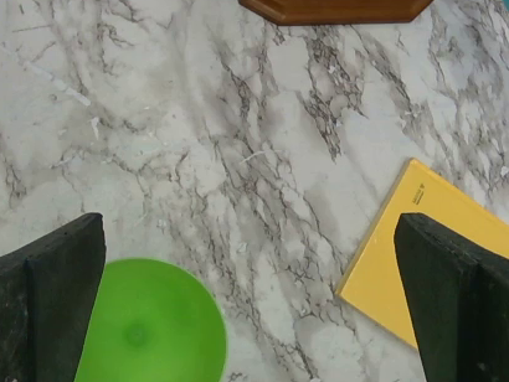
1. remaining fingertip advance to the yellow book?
99 millimeters
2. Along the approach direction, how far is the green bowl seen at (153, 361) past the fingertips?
15 millimeters
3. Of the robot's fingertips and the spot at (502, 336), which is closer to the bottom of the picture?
the spot at (502, 336)
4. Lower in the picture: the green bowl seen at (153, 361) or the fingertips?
the green bowl seen at (153, 361)
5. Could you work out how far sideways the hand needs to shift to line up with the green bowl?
left: 66 millimeters
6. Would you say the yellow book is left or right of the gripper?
right
